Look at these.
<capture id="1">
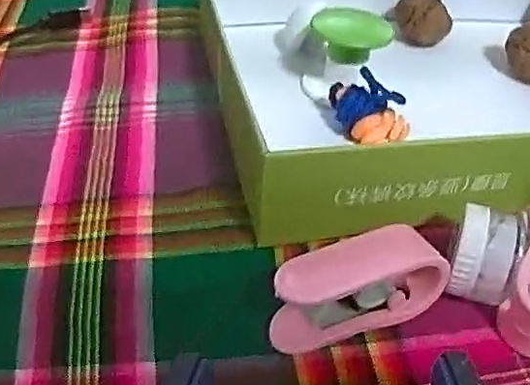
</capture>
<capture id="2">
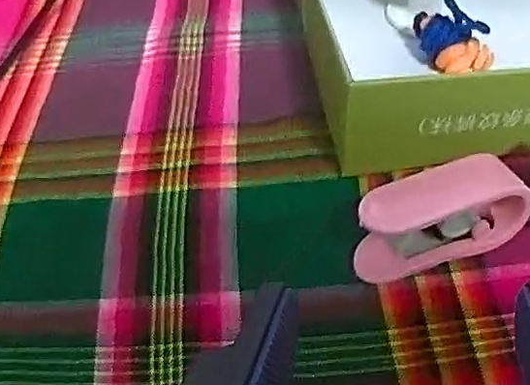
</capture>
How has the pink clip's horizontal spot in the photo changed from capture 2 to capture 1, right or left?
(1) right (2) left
(2) left
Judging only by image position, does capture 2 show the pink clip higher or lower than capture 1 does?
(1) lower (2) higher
(2) higher
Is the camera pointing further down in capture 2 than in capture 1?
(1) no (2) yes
(2) yes
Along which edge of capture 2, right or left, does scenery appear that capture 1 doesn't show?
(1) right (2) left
(2) left
